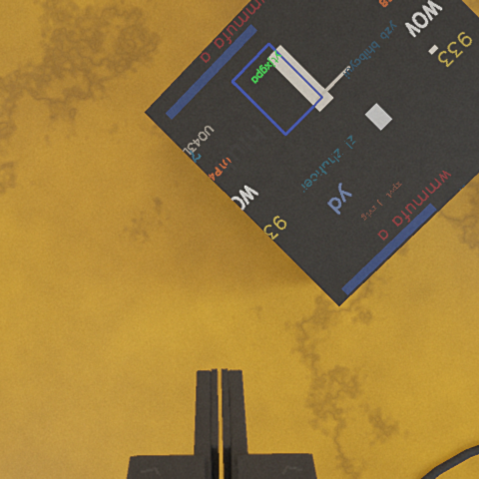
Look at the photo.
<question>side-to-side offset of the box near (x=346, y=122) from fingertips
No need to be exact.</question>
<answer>right 5 cm</answer>
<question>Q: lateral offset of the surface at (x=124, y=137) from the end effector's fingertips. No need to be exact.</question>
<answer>left 5 cm</answer>
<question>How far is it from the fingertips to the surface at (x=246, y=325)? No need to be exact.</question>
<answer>roughly 17 cm</answer>
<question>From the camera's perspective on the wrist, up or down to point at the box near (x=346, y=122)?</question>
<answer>up</answer>
